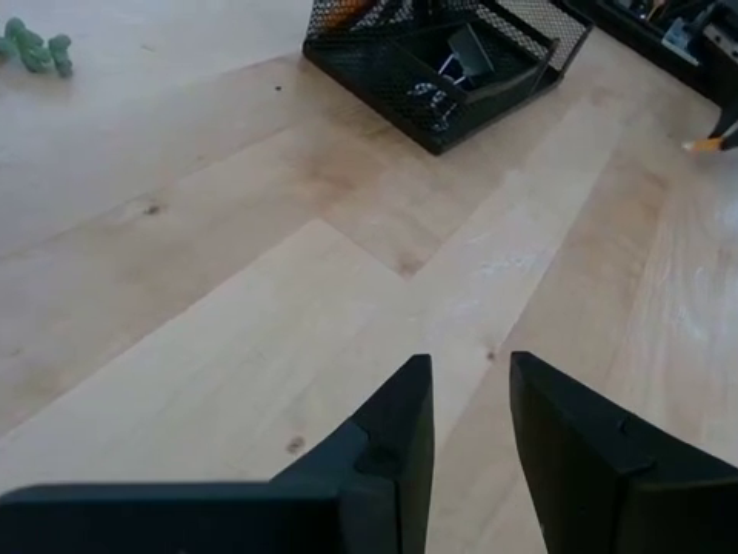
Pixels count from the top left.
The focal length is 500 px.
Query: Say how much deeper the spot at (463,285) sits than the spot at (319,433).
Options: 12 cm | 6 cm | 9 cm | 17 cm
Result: 6 cm
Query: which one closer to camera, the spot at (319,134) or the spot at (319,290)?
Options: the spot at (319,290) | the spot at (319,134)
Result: the spot at (319,290)
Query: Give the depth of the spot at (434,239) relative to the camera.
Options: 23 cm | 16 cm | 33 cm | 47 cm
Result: 23 cm
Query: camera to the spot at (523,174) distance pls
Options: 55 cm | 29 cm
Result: 29 cm
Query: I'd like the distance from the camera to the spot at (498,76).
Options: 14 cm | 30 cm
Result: 30 cm
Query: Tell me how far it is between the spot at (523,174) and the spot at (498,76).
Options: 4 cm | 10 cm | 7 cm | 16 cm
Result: 7 cm
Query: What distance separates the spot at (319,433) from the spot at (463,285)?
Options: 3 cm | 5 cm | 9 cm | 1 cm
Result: 9 cm
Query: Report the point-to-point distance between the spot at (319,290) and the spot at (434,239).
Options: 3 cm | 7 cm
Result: 7 cm
